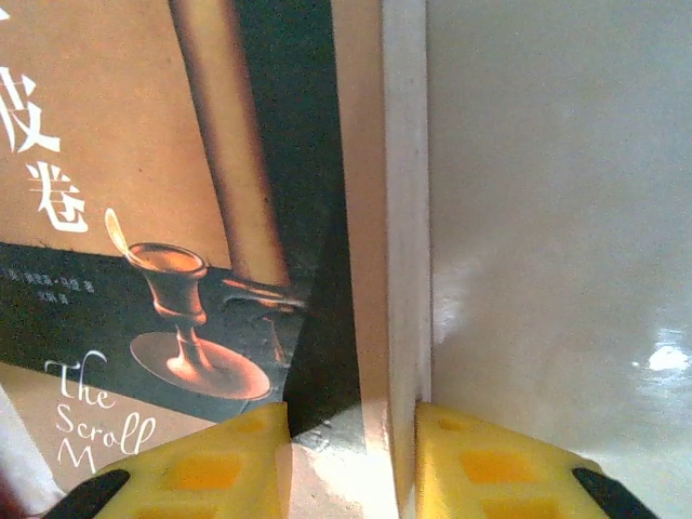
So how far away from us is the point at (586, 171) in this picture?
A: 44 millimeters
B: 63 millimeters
B: 63 millimeters
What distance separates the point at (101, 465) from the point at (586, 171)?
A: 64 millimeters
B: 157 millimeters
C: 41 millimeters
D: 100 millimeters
B: 157 millimeters
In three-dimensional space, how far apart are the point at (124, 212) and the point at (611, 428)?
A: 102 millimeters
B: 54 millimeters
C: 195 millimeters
A: 102 millimeters
